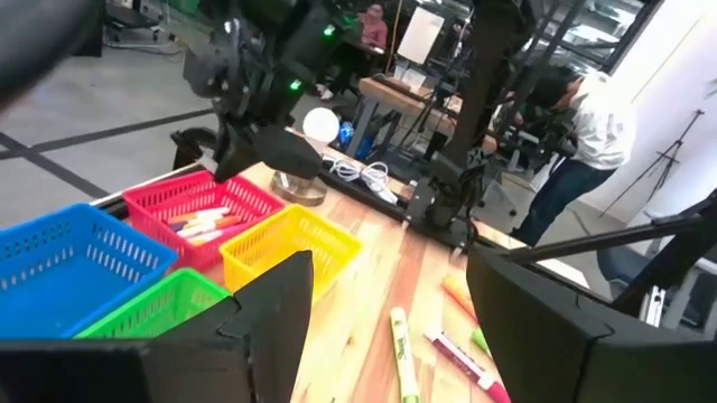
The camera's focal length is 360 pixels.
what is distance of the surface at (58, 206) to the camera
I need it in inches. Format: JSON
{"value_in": 60.7}
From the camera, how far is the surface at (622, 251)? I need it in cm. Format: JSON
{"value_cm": 194.1}
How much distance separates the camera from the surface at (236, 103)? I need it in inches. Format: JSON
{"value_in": 13.0}
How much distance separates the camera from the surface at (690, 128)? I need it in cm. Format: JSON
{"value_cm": 354.4}
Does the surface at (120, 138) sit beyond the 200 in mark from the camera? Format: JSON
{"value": false}
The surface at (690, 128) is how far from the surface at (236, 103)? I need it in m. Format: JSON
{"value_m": 4.704}
